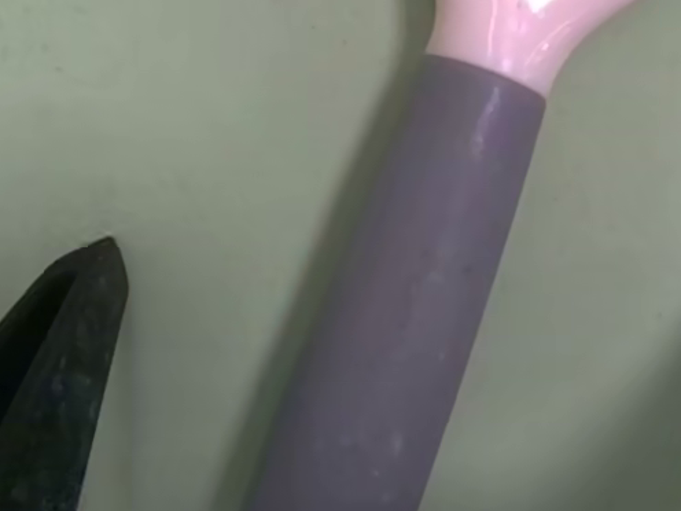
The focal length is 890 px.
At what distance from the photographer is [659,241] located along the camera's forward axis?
0.130 meters

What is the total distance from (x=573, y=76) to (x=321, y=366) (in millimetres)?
54

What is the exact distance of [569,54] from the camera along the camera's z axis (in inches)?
4.53

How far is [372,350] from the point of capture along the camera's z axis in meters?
0.114

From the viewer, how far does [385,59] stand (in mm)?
126

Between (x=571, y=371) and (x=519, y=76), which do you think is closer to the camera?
(x=519, y=76)

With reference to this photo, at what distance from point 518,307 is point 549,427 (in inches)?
0.80

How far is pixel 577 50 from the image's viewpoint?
12.5 centimetres

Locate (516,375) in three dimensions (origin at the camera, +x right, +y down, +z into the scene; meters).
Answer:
(0.027, 0.018, 0.134)

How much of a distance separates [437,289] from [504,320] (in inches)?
0.89

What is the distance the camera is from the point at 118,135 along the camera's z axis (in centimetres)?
12.7

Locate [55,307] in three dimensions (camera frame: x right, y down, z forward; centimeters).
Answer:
(-3.3, 0.6, 10.6)

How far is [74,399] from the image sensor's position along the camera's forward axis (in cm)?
10.2

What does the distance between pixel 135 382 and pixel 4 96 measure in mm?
44

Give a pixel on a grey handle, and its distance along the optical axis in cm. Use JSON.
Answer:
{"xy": [382, 385], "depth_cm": 11.5}

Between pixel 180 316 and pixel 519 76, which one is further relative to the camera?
pixel 180 316

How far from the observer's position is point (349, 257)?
4.63 inches
